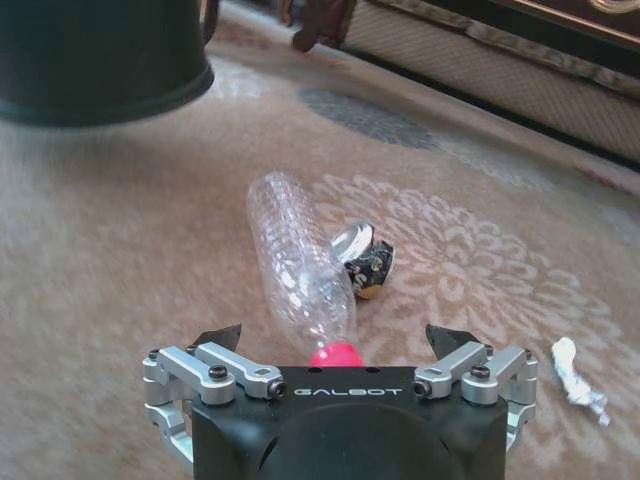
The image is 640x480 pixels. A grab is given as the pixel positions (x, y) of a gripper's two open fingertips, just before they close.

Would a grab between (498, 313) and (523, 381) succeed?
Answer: No

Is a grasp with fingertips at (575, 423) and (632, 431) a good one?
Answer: No

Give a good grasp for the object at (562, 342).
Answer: [[549, 341], [591, 418]]

